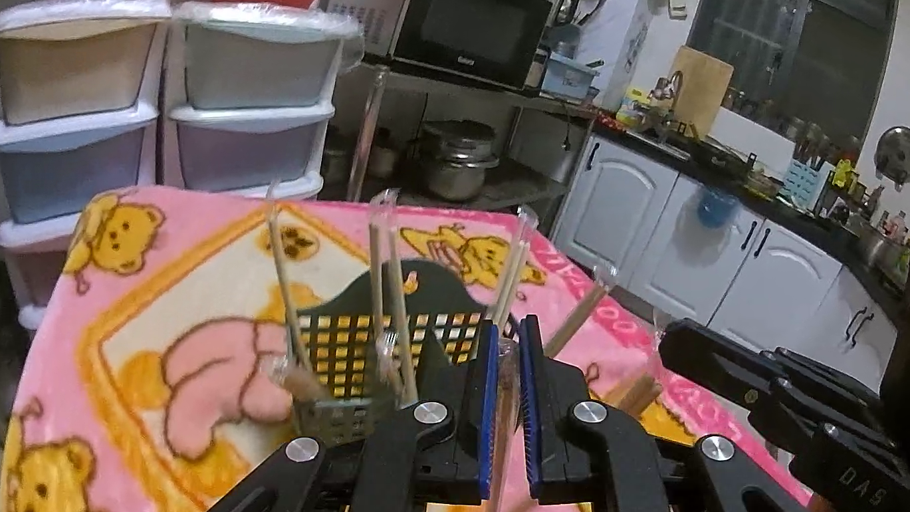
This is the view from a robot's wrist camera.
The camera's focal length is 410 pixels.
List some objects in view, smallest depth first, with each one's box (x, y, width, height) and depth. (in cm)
1. plastic storage drawer: [171, 3, 189, 107]; 51.4 cm
2. plastic storage drawer: [164, 103, 169, 89]; 61.3 cm
3. stainless steel pot: [320, 134, 34, 52]; 102.5 cm
4. stainless steel pot: [418, 156, 81, 45]; 115.4 cm
5. wooden cutting board: [669, 46, 64, 93]; 184.4 cm

